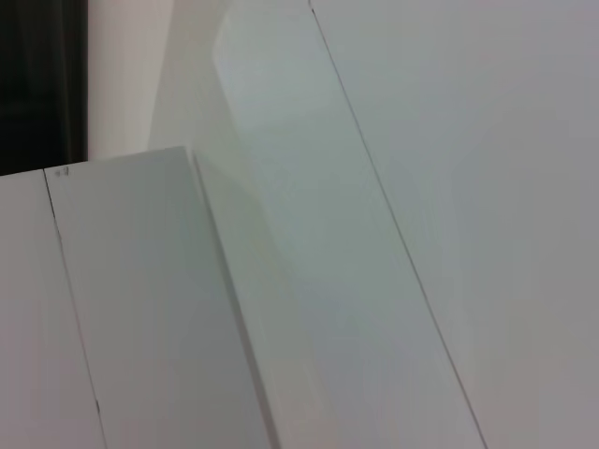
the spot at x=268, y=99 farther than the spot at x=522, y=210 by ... 41.1cm
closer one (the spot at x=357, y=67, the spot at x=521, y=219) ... The spot at x=521, y=219
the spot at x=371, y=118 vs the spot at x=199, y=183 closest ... The spot at x=371, y=118
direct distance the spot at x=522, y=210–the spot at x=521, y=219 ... 0.9cm
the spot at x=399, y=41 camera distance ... 60.6cm
